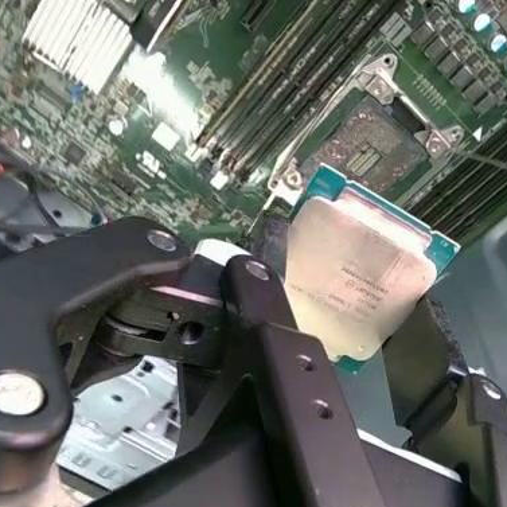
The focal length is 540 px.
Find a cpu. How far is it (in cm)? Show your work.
Pixel: (361, 269)
Opposite edges: (286, 233), (411, 311)
Span in the image = √((411 - 286)² + (311 - 233)²) = 147 px
Real span ≈ 4.2 cm
Depth = focal length × real span / span in the image = 540 × 4.2 / 147 = 15.4 cm
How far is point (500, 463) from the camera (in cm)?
9.1
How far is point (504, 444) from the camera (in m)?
0.10
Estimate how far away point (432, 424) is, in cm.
12.4
